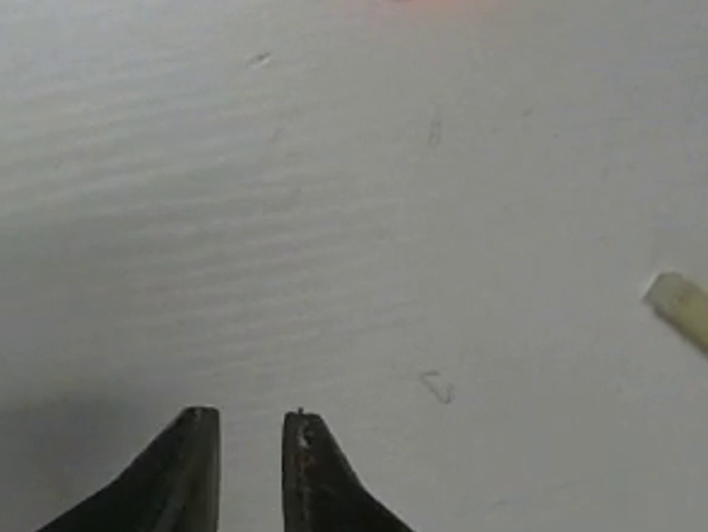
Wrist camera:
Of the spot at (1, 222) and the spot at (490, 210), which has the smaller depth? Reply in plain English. Checking the spot at (1, 222) against the spot at (490, 210), the one with less depth is the spot at (1, 222).
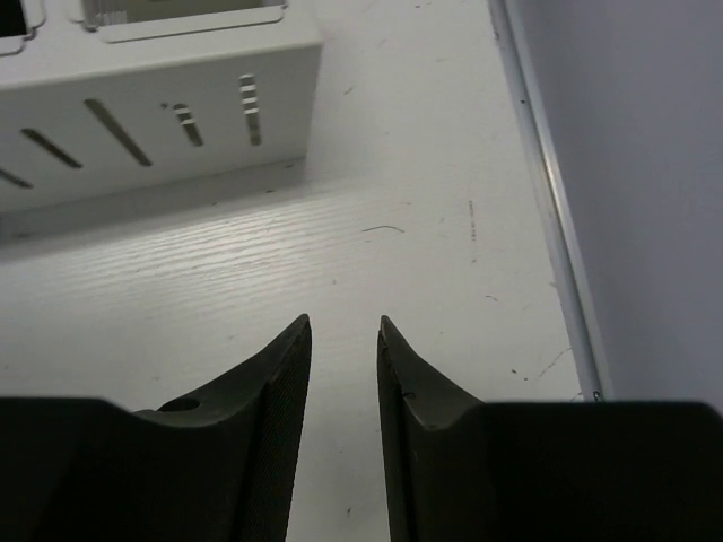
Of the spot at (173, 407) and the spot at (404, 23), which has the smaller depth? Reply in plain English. Checking the spot at (173, 407) against the spot at (404, 23), the one with less depth is the spot at (173, 407).
